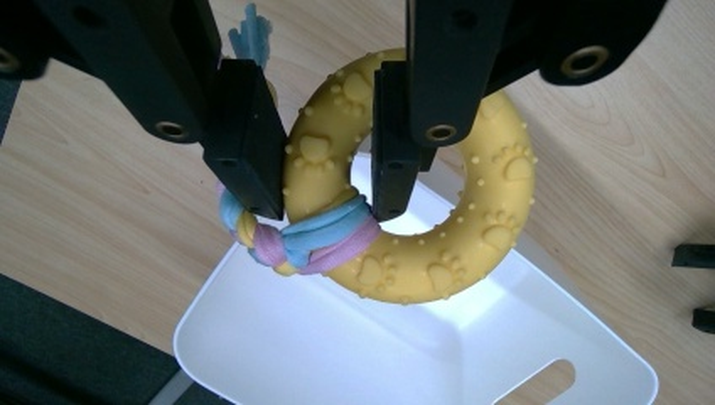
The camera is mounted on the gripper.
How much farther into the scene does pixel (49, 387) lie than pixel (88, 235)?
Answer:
99cm
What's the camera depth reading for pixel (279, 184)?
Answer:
10cm
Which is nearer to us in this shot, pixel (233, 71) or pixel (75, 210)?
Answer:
pixel (233, 71)
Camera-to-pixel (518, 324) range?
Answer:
33cm
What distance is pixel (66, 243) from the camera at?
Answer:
36cm
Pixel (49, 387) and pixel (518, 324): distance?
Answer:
172cm
